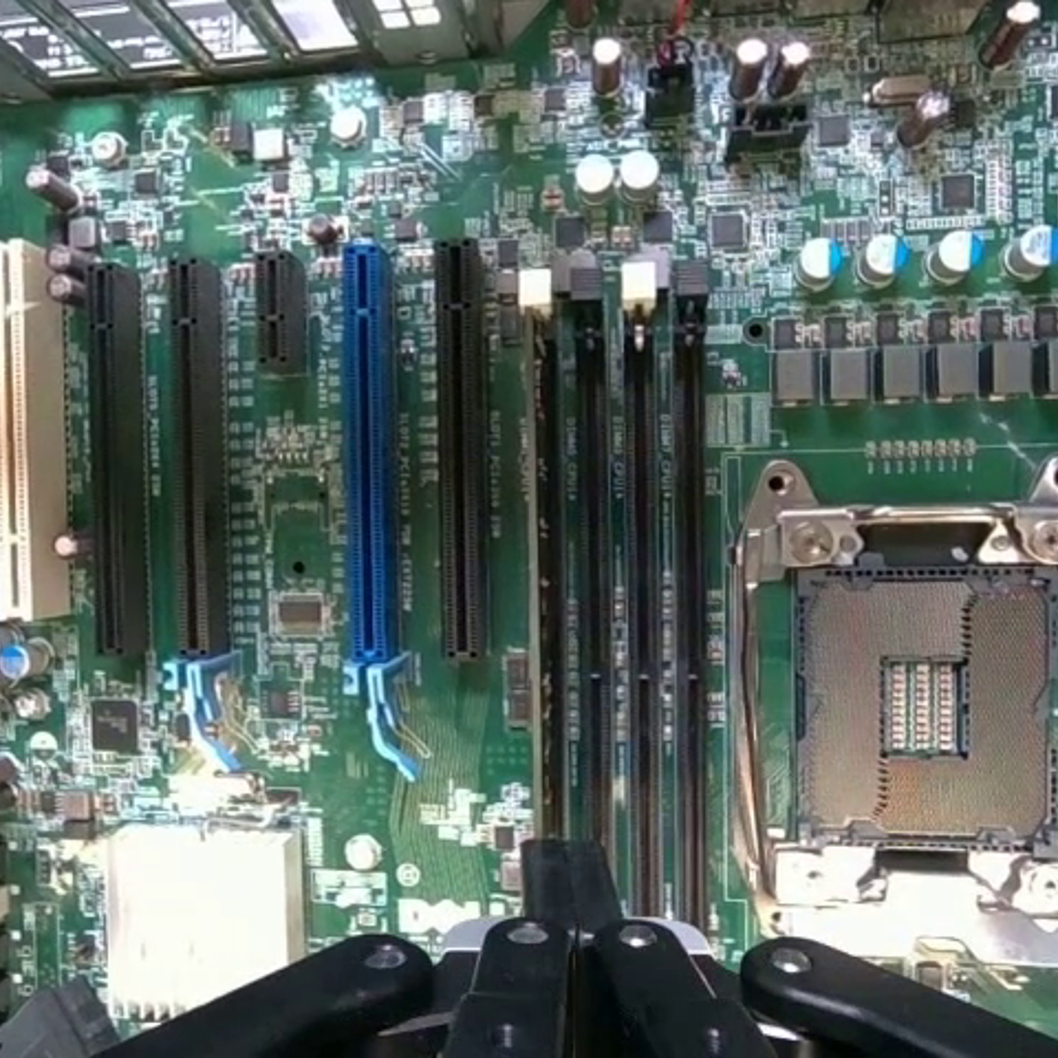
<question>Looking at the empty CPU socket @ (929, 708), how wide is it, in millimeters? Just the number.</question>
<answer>49</answer>
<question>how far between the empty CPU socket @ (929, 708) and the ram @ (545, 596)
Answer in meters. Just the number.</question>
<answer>0.084</answer>
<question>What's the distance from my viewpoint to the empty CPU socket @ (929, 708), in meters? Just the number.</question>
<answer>0.180</answer>
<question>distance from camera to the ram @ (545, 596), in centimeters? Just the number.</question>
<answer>19.0</answer>
